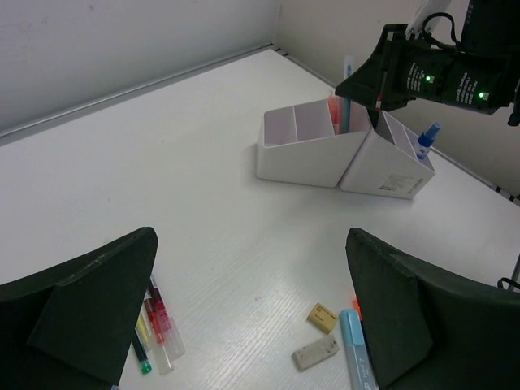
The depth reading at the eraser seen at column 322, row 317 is 0.390 metres.
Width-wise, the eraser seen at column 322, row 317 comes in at 0.032 metres.
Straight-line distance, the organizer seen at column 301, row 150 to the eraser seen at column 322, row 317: 0.235 metres.
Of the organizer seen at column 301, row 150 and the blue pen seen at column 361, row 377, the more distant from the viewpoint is the organizer.
